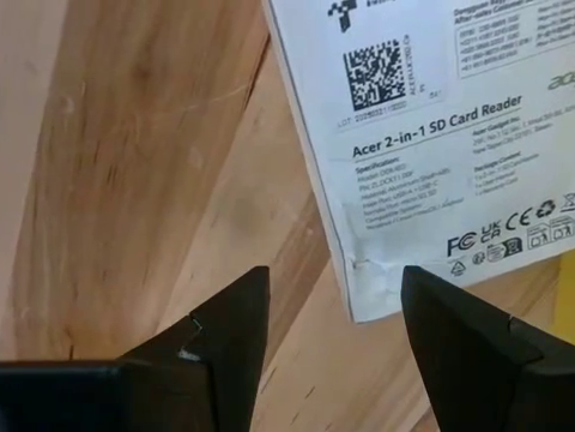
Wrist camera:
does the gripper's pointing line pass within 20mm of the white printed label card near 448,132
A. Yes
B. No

B

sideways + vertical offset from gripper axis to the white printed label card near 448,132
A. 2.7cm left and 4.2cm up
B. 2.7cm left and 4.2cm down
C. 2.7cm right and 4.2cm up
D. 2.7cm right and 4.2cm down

C

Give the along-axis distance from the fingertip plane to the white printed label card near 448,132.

0.7cm.

